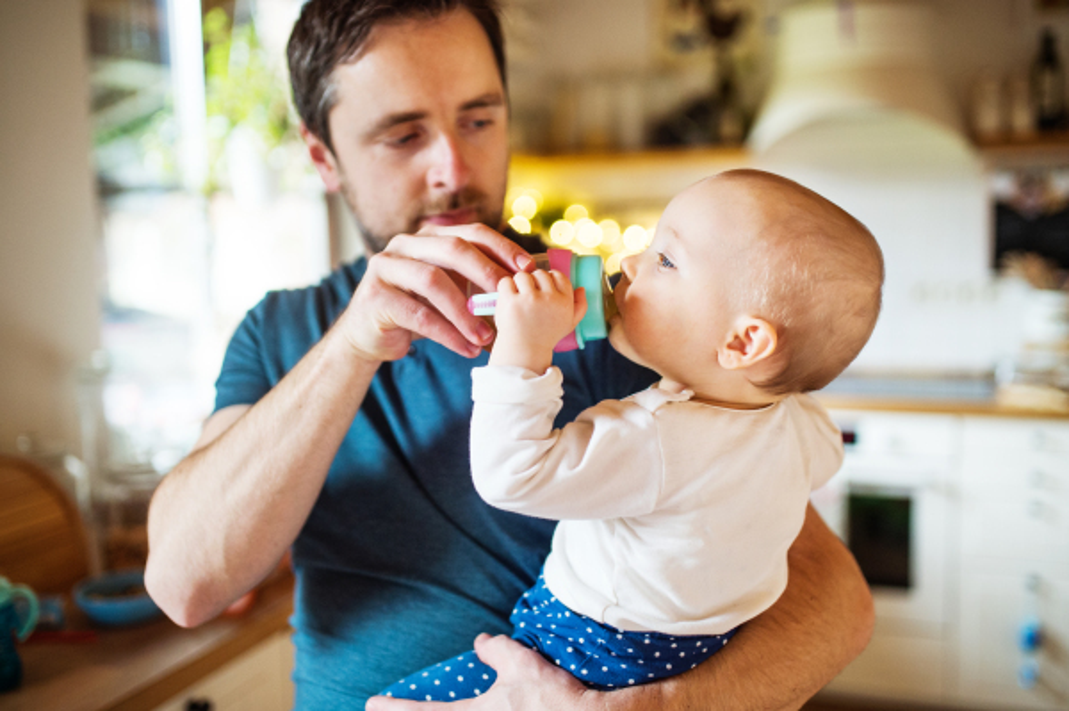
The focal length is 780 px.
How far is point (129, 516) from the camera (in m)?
1.733
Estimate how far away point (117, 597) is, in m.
1.496
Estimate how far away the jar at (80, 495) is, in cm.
181.2
